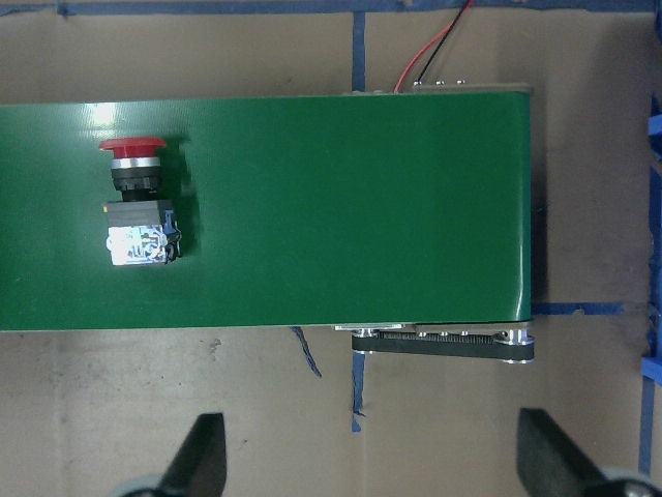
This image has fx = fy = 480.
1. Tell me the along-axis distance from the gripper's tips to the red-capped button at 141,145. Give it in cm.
15.6 centimetres.
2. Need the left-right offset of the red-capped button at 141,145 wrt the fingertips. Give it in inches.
5.3 inches left.
